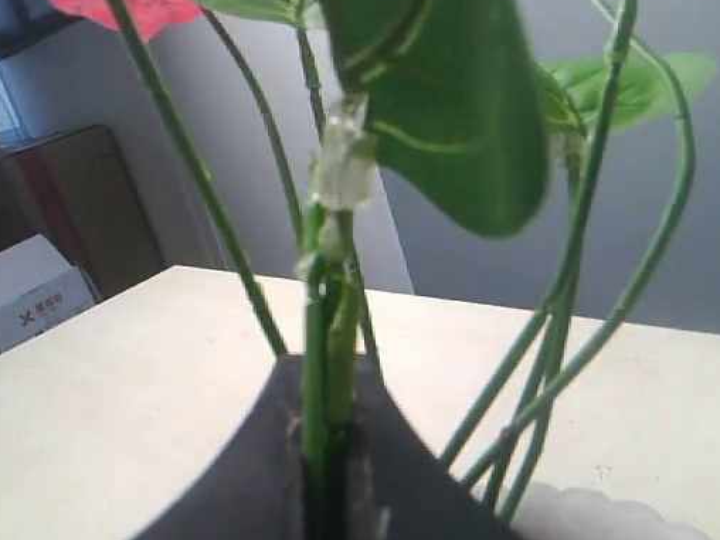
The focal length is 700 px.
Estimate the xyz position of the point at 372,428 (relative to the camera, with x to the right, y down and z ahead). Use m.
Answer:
(0.001, 0.020, 0.092)

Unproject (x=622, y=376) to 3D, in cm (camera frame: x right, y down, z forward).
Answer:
(12.8, 5.1, 35.4)

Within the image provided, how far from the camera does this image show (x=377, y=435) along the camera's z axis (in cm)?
9.1

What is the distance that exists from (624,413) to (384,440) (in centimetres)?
27.0

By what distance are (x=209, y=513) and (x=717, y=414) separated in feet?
0.97

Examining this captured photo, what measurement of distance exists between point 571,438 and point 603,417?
1.9 centimetres

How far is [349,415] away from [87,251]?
1.70m

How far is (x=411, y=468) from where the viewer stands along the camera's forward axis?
0.08m

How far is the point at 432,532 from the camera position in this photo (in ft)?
0.23

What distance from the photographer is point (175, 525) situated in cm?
7.1

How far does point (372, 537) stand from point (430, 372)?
34.2cm

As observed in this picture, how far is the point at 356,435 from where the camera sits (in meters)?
0.09

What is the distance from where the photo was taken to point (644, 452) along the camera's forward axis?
304mm

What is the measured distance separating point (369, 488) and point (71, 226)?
67.11 inches

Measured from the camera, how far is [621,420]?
32.6 centimetres

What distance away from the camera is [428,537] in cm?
7.0

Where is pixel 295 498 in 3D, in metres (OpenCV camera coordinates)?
(-0.007, 0.024, 0.077)

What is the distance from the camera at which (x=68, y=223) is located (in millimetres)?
1632
